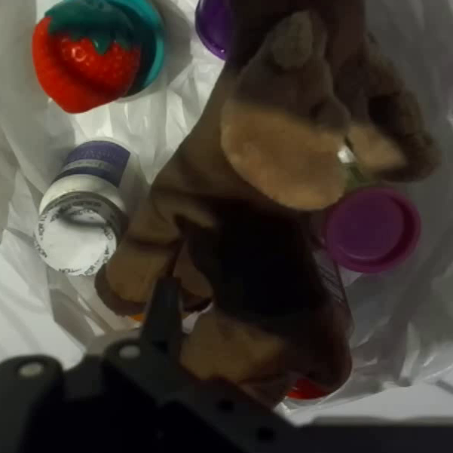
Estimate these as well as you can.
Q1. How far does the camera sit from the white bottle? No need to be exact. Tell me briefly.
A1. I'd say 26 cm.

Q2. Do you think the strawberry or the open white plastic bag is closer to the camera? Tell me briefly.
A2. The strawberry is in front.

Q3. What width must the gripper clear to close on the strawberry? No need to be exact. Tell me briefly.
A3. I'd say 4 cm.

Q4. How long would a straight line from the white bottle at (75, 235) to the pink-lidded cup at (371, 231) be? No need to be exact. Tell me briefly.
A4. Around 15 cm, point to point.

